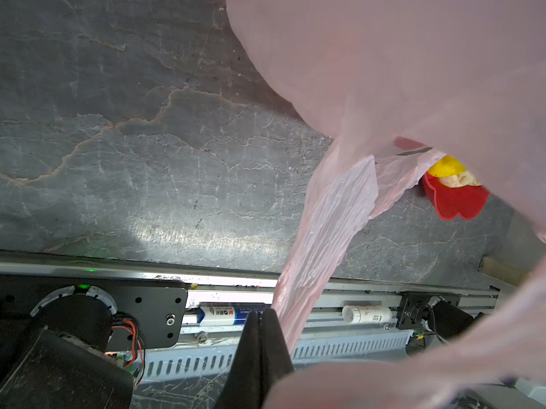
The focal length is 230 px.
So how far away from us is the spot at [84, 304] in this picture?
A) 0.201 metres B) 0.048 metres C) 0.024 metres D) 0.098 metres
A) 0.201 metres
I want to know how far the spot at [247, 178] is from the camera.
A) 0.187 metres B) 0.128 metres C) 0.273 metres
C) 0.273 metres
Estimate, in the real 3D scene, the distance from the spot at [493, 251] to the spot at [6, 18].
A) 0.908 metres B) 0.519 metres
A) 0.908 metres
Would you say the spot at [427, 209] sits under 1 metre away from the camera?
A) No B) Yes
B) Yes
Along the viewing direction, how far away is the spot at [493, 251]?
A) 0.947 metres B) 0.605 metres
B) 0.605 metres
